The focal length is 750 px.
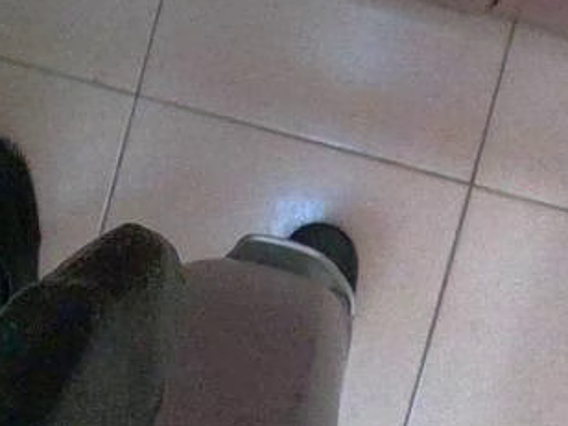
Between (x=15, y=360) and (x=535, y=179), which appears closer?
(x=15, y=360)

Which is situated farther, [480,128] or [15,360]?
[480,128]

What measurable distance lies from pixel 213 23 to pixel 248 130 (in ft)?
0.301

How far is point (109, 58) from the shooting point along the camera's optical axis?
0.626 m

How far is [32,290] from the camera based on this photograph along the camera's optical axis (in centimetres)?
7.8

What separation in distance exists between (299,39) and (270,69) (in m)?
0.034

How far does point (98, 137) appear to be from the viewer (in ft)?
2.070

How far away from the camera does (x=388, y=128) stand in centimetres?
61.4

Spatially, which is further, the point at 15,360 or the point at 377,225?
the point at 377,225

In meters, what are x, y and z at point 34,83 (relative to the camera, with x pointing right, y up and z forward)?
(-0.204, 0.106, 0.628)

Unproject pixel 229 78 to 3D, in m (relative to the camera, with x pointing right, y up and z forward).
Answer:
(-0.045, 0.111, 0.621)

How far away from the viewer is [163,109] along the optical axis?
2.054 feet

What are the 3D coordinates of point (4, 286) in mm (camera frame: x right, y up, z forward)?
(-206, -55, 567)

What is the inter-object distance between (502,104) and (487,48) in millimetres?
47

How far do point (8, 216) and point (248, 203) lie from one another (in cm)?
19.0

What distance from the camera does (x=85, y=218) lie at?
0.637m

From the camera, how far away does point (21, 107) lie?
0.629 meters

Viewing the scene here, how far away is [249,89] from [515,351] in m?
0.316

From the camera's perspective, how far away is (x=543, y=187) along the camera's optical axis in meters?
0.610

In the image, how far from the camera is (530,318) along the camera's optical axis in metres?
0.618
